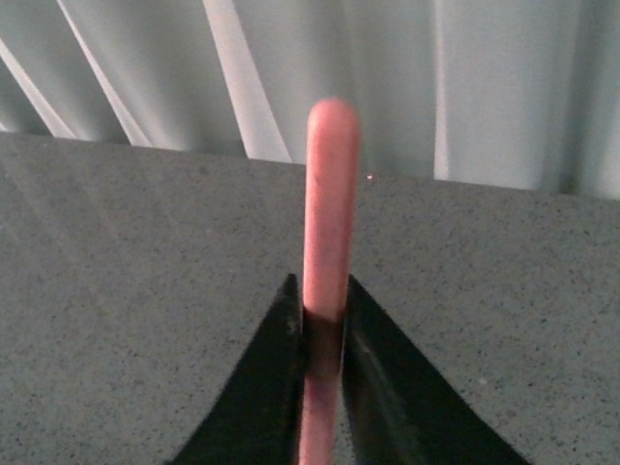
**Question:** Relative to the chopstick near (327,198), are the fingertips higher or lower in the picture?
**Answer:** lower

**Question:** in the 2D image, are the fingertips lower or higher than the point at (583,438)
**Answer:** higher

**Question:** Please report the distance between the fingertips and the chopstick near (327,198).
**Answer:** about 2.6cm

